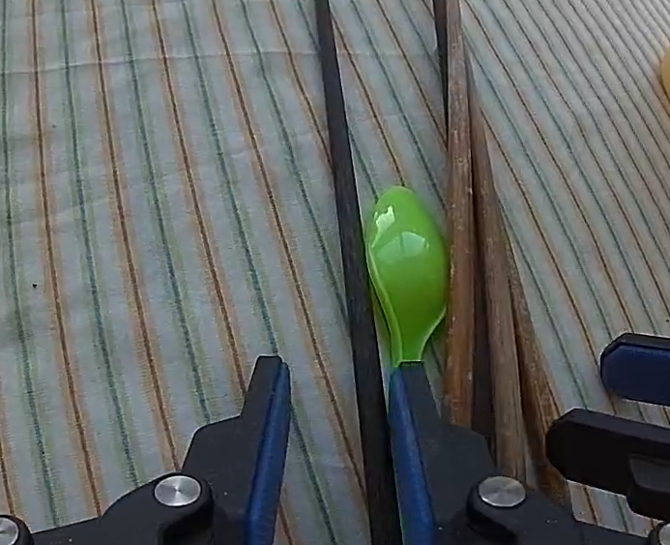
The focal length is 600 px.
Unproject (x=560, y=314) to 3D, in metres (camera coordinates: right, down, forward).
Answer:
(0.062, 0.012, 0.156)

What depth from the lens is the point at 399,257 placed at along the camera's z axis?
0.460 ft

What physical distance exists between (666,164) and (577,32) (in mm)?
64

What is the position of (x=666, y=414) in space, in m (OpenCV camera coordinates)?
(0.097, 0.043, 0.152)

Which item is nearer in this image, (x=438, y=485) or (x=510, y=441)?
(x=438, y=485)

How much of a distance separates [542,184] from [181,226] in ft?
0.350

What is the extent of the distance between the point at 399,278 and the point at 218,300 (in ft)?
0.138

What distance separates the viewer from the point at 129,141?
0.142 meters

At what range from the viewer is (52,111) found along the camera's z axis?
0.139 m

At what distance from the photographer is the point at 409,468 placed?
91 millimetres

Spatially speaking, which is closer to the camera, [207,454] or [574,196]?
[207,454]

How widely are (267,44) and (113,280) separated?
0.276 ft

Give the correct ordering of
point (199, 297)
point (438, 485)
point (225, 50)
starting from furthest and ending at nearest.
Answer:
point (225, 50) > point (199, 297) > point (438, 485)

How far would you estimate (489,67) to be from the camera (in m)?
0.187

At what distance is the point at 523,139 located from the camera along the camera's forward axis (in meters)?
0.178

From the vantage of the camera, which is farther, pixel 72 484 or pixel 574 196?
pixel 574 196

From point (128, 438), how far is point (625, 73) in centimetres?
21.6

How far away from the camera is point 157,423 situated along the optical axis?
119 millimetres

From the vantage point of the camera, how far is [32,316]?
4.69 inches

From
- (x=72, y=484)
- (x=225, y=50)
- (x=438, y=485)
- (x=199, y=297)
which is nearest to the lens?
(x=438, y=485)

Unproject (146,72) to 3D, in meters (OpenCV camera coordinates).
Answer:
(-0.052, -0.054, 0.151)

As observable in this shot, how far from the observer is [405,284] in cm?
13.8
